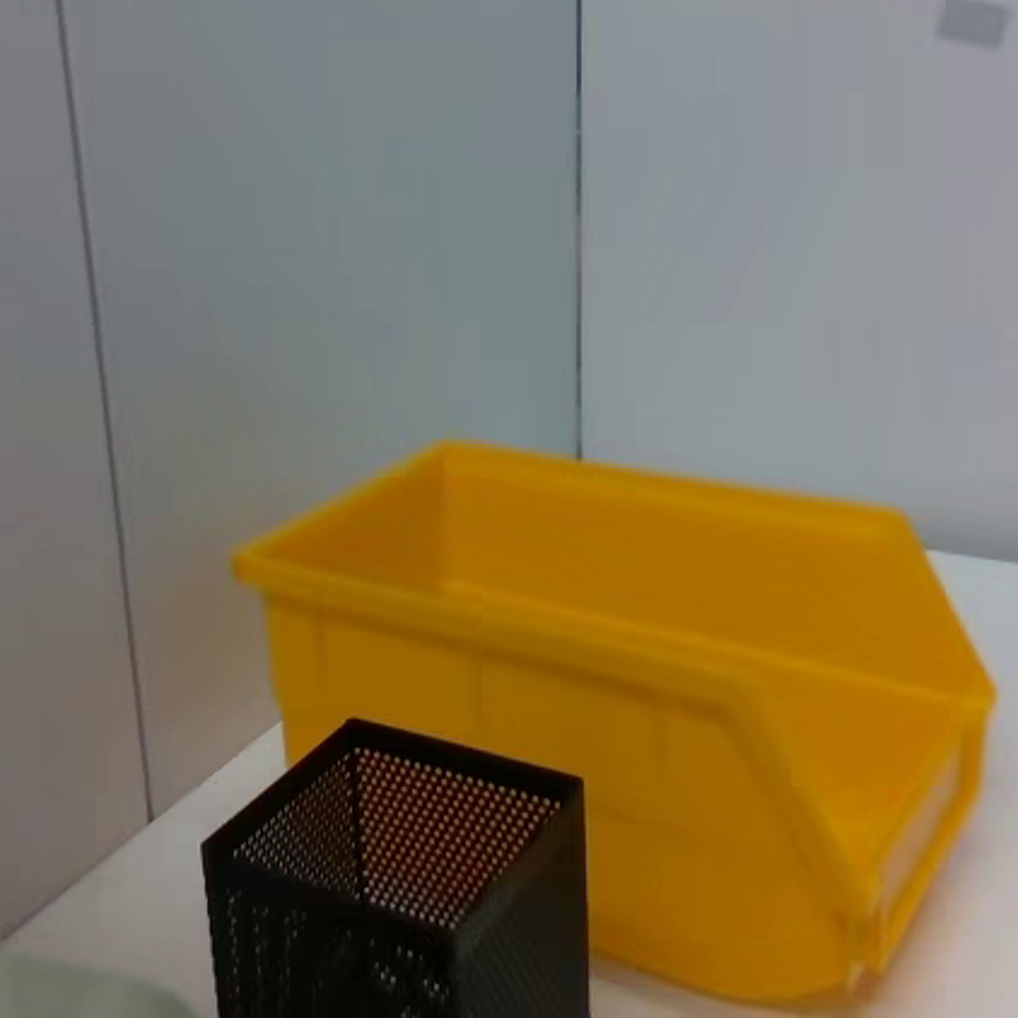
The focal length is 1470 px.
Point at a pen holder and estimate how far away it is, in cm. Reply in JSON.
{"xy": [404, 874], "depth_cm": 41.5}
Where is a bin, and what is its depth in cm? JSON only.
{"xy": [642, 681], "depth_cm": 41.8}
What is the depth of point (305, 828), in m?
0.40
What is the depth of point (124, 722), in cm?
54.6
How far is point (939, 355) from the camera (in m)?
0.76
